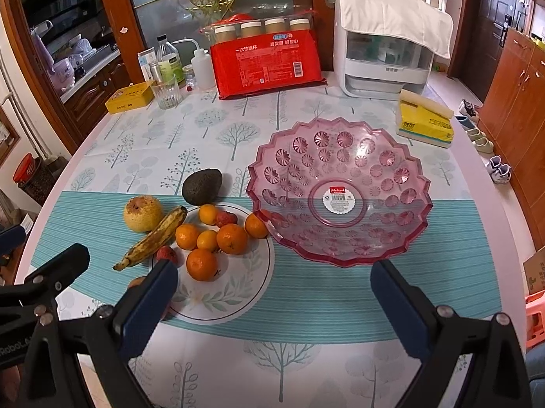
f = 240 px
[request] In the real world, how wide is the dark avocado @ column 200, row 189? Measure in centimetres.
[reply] about 6.3 cm
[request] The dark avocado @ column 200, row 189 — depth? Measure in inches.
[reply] about 14.5 in
